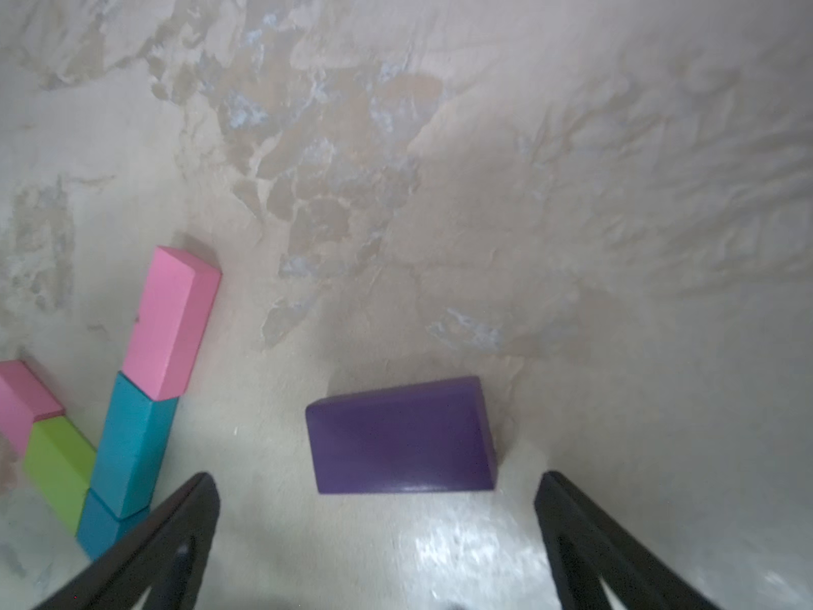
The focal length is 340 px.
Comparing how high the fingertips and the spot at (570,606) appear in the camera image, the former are higher.
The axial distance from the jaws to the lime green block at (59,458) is 6.7cm.
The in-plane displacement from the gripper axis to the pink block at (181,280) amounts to 8.7cm to the left and 2.9cm up.
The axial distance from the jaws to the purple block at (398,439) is 1.8cm.
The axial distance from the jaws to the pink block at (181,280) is 7.5cm.
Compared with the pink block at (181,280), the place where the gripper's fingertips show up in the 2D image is lower.
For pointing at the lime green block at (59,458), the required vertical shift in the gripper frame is down.
